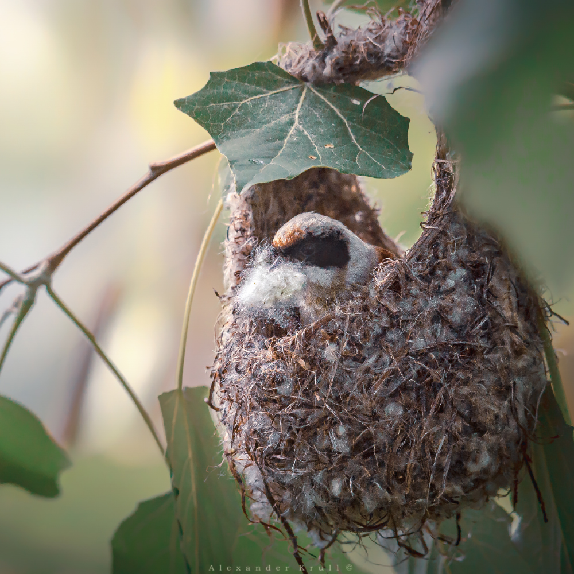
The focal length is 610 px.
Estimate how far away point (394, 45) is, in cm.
17.9
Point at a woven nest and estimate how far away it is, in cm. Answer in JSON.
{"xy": [380, 371], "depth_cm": 16.5}
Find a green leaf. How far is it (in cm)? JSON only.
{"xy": [298, 126], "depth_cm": 15.8}
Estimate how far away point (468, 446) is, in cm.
15.6
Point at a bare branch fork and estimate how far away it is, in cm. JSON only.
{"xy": [113, 208], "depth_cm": 19.0}
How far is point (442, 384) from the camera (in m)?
0.158
